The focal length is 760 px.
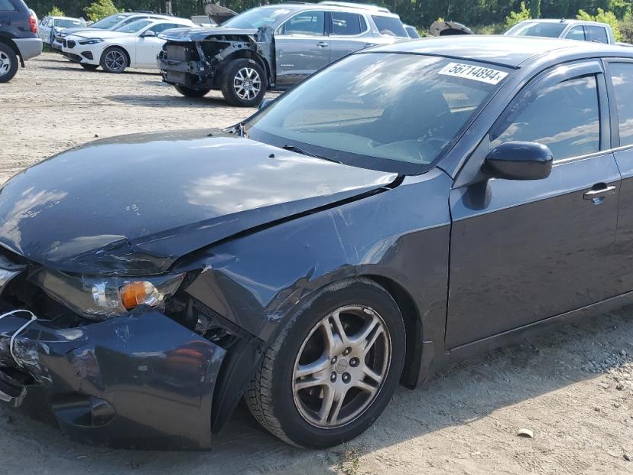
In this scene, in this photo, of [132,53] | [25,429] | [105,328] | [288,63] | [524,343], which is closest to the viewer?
[105,328]

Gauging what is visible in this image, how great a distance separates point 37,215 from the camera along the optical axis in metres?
3.15

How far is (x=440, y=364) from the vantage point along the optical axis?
11.4 ft

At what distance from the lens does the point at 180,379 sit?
2.74 meters

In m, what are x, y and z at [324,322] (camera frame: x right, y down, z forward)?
(0.03, 0.34, 3.01)

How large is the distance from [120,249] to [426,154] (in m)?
1.49

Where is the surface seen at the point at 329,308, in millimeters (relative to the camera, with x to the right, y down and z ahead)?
(51, 279, 2989)

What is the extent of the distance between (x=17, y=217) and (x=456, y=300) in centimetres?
191

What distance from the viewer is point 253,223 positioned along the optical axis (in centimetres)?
293

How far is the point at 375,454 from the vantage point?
10.4ft

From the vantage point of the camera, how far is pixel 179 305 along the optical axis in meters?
2.82

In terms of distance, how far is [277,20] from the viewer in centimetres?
1441

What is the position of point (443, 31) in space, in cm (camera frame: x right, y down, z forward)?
(367, -595, 2198)

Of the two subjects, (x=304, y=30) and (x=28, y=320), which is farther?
(x=304, y=30)

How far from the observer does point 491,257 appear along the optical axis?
351 centimetres

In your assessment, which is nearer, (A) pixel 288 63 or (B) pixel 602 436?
(B) pixel 602 436

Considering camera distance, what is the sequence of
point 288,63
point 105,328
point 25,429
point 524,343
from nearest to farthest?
point 105,328, point 25,429, point 524,343, point 288,63

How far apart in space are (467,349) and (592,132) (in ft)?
4.62

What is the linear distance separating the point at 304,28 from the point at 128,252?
12.5 meters

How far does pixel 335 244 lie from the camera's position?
300 centimetres

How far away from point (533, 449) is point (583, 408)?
1.84 ft

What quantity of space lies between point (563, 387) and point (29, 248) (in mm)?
2666

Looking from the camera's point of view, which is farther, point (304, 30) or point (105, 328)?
point (304, 30)
